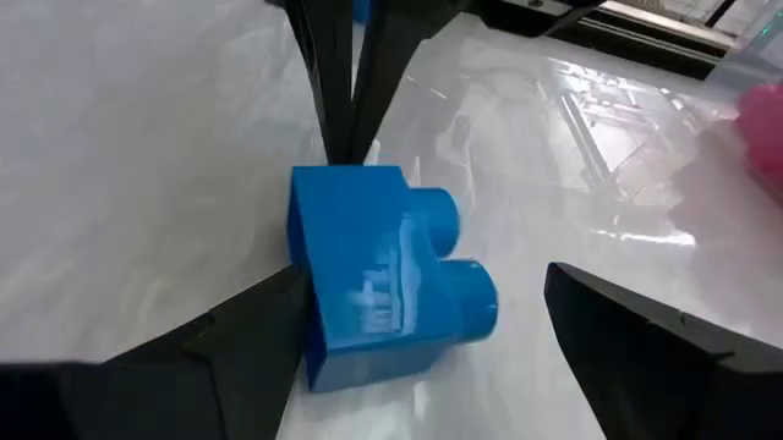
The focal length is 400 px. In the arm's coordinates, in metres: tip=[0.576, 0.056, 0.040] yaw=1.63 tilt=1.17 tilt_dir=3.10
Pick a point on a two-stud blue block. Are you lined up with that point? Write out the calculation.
Two-stud blue block: at (406, 304)
Spot straight below the gripper: (426, 293)
Offset right in the picture ≈ -0.005 m
Offset up in the picture ≈ -0.004 m
Picture right, in the arm's axes = (cos(yaw), sin(yaw)) = (cos(1.63), sin(1.63)) = (-0.059, 0.998)
Picture up, in the arm's axes = (-sin(yaw), cos(yaw)) = (-0.998, -0.059)
Move = offset right · picture right + offset up · picture up = -0.005 · (-0.059, 0.998) + (-0.004) · (-0.998, -0.059) = (0.004, -0.005) m
Goal = tip + move = (0.576, 0.056) + (0.004, -0.005) = (0.580, 0.051) m
Distance to move = √(0.004² + (-0.005)²) = 0.006 m
Lined up (within 0.02 m)? 0.006 < 0.02, so yes
